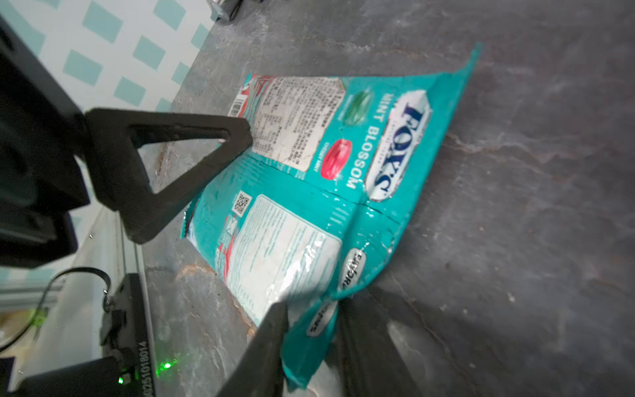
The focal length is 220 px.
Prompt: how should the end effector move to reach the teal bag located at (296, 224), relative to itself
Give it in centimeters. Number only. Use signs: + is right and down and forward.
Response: [-0.8, -3.4, +1.7]

